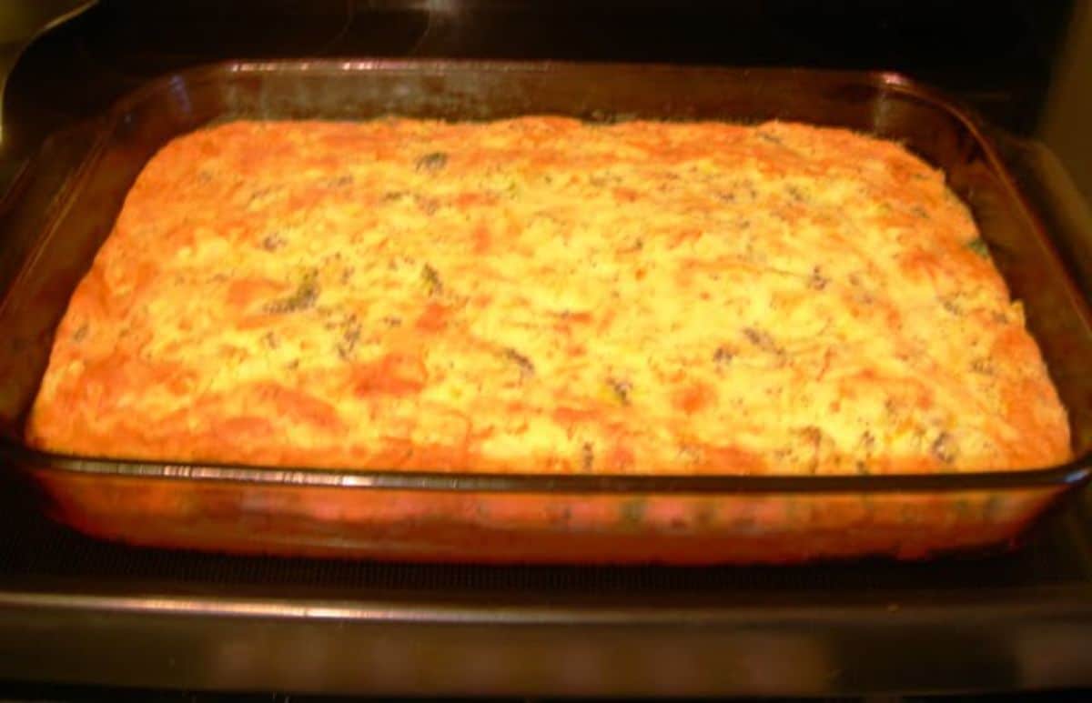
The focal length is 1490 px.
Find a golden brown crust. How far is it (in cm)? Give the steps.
Pixel: (547, 309)
Edges: (73, 301), (1021, 316)
Apparent size = sqrt((1021 - 73)^2 + (316 - 301)^2) = 948 px
True size: about 31.5 cm
Distance from the camera = focal length * true size / apparent size = 1490 * 31.5 / 948 = 49.5 cm
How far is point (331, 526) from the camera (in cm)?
42.9
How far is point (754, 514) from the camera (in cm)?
41.8
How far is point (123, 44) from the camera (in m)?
0.643
